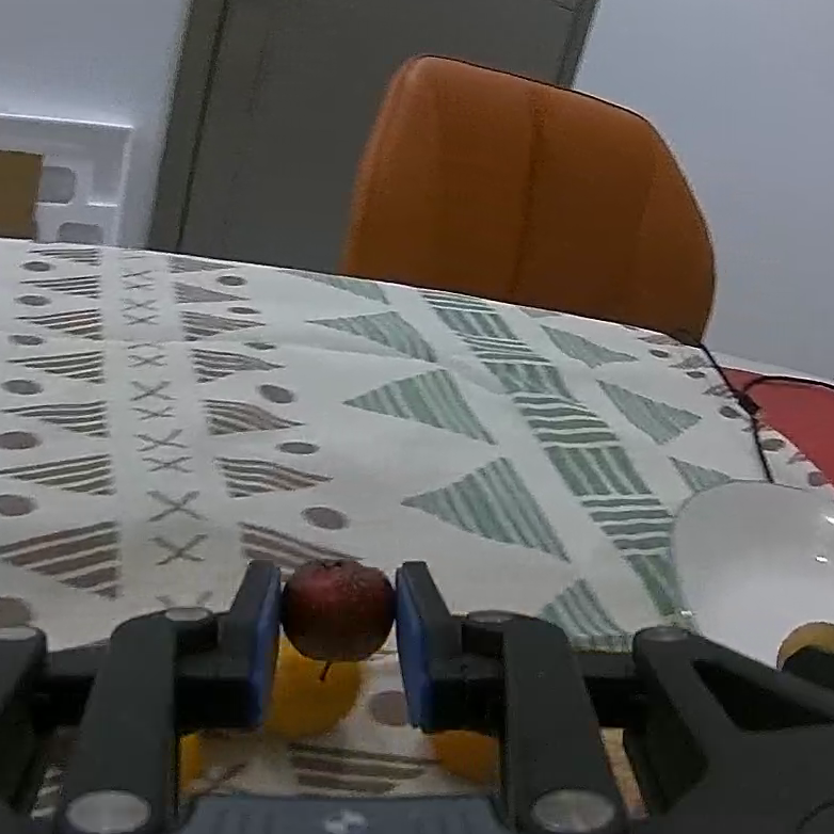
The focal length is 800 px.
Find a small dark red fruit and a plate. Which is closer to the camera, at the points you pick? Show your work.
Small dark red fruit: at (338, 606), depth ≈ 12.8 cm
Plate: at (776, 554), depth ≈ 34.5 cm
Depths: 12.8 < 34.5
Closer: small dark red fruit
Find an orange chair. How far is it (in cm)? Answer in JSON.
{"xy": [531, 192], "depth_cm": 85.4}
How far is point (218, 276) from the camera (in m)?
0.511
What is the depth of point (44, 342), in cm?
39.0
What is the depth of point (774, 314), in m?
1.129
